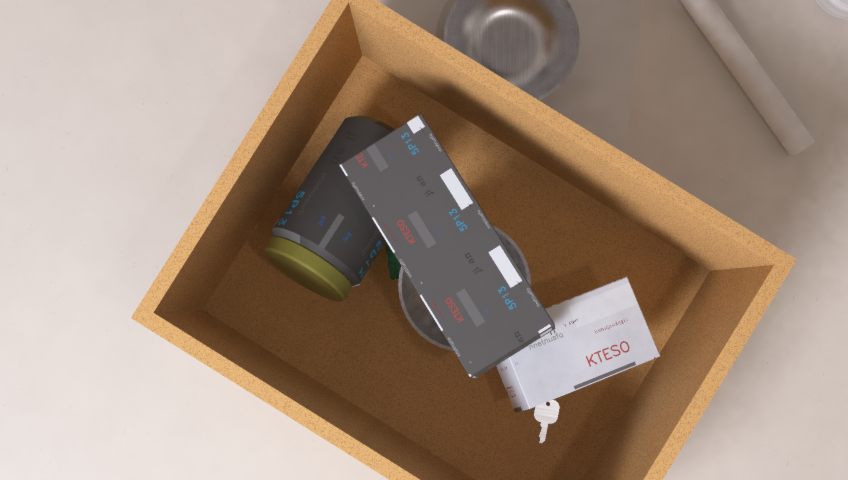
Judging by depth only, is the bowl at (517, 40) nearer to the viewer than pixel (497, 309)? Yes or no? no
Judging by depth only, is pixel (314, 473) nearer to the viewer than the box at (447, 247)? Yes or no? no
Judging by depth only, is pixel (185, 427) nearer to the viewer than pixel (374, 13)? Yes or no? no
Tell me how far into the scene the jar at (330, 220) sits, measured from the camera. 1.070 metres
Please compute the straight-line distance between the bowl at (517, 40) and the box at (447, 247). 0.290 metres
